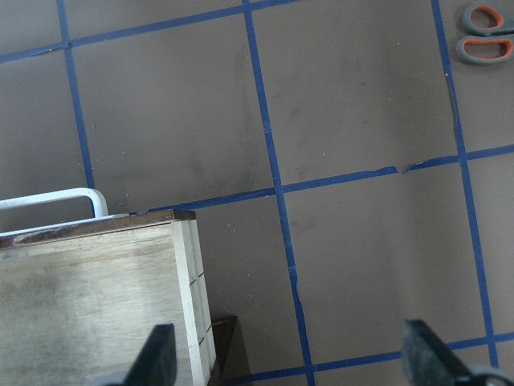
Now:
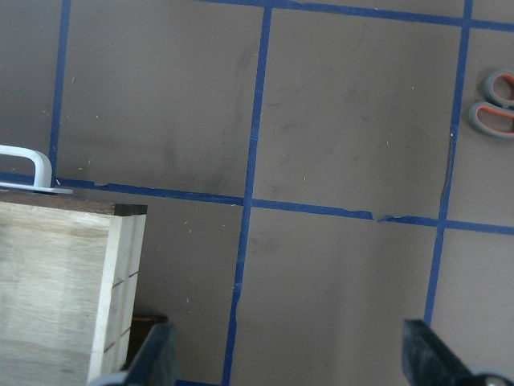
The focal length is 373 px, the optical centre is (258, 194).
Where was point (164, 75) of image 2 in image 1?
[172, 99]
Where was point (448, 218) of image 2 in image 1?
[467, 151]
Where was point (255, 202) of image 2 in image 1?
[286, 187]
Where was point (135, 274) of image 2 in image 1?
[202, 274]
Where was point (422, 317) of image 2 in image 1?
[471, 247]
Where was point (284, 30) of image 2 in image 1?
[267, 27]
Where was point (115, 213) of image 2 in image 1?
[175, 217]
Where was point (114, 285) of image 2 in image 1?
[190, 283]
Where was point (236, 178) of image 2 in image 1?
[262, 171]
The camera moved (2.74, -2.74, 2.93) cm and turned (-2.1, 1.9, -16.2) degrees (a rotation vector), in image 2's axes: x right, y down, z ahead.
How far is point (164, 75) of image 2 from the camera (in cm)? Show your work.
Match in image 1: (172, 99)
Lens distortion: small
Corrected for the turn = (172, 99) rotated by (2.1, -1.9, 16.2) degrees = (191, 61)
Shift in x = 191 - 164 = 27 px
Pixels from centre = 191 - 258 = -67 px
Depth = (focal length * move right - pixels from centre * move ahead) / shift = (373 * 2.74 - (-67) * 2.93) / 27 = (1022.02 - (-196.31)) / 27 = 1218.33 / 27 = 45.1 cm
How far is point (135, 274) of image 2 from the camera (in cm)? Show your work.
Match in image 1: (202, 274)
Lens distortion: small
Corrected for the turn = (202, 274) rotated by (2.1, -1.9, 16.2) degrees = (172, 240)
Shift in x = 172 - 135 = 37 px
Pixels from centre = 172 - 258 = -86 px
Depth = (focal length * move right - pixels from centre * move ahead) / shift = (373 * 2.74 - (-86) * 2.93) / 37 = (1022.02 - (-251.98)) / 37 = 1274 / 37 = 34.4 cm
